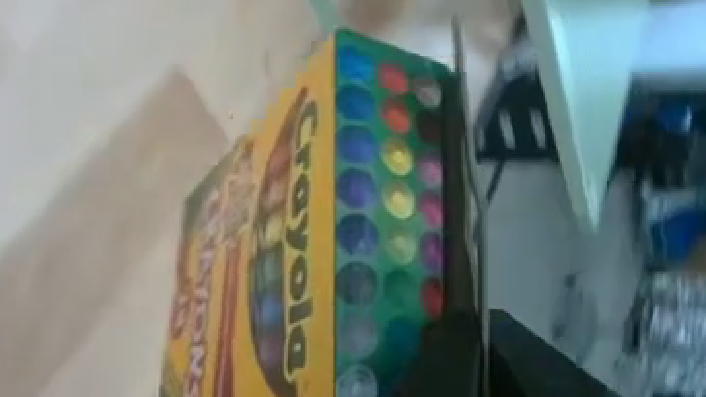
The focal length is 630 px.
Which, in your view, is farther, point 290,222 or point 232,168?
point 232,168

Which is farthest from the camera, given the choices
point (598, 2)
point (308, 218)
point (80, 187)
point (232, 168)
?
point (598, 2)

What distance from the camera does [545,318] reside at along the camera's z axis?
329.5cm

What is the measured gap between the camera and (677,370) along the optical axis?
3076 millimetres

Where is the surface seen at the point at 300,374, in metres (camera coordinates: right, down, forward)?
(-0.008, 0.029, 0.103)

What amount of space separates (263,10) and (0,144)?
15.5 centimetres

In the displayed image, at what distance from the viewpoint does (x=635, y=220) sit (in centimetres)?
395.7

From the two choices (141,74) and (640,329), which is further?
(640,329)

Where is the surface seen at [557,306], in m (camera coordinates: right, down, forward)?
(1.162, 0.613, 3.452)

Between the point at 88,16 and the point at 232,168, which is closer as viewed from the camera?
the point at 232,168

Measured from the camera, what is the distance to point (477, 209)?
0.11 m

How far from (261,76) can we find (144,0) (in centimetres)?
7.5

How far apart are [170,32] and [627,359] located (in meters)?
3.46

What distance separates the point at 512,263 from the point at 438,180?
113.65 inches

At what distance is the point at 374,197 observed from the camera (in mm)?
106

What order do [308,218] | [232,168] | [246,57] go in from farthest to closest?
[246,57] > [232,168] > [308,218]

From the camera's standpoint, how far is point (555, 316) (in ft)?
11.22

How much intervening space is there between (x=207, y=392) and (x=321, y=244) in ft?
0.20

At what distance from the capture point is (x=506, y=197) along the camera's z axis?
2.83m

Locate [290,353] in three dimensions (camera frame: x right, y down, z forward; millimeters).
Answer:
(-10, 26, 108)

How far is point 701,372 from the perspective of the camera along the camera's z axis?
9.899 ft

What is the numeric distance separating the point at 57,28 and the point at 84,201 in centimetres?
6.5

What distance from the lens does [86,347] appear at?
0.26 meters
